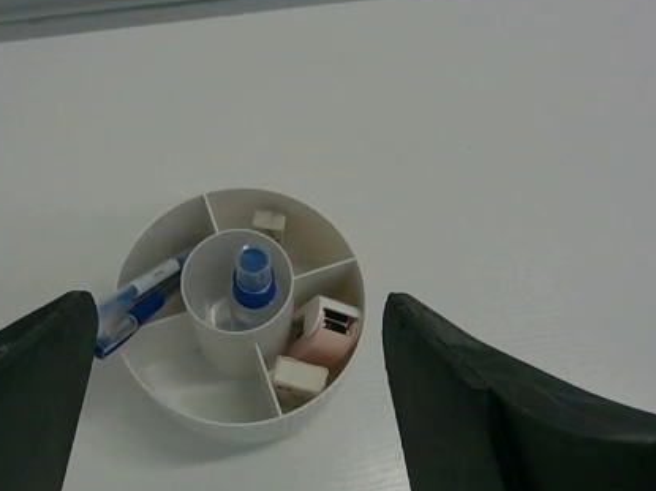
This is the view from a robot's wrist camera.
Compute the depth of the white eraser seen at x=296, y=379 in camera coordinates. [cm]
34.2 cm
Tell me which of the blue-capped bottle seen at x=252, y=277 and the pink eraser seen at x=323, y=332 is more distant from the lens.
the pink eraser
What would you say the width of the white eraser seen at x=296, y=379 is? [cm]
3.1 cm
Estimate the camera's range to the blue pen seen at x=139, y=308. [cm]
33.8 cm
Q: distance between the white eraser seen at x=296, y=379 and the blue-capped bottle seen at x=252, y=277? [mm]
78 mm
